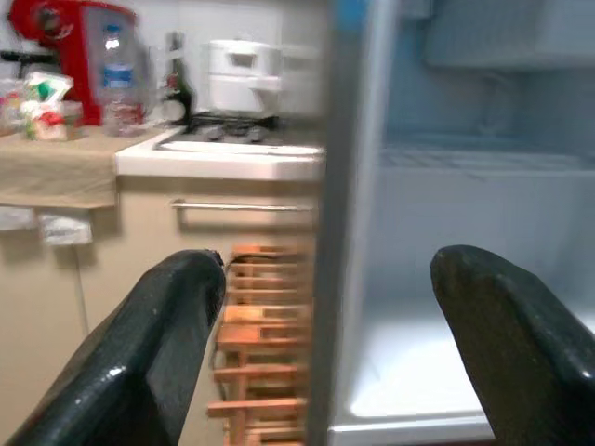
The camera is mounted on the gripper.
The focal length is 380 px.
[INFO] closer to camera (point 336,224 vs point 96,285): Point 336,224.
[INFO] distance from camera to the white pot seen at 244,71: 34.1in.
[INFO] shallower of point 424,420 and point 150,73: Point 424,420.
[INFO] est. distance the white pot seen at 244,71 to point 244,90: 1.7in.
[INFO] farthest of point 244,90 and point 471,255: Point 244,90.
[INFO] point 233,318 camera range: 18.6in.
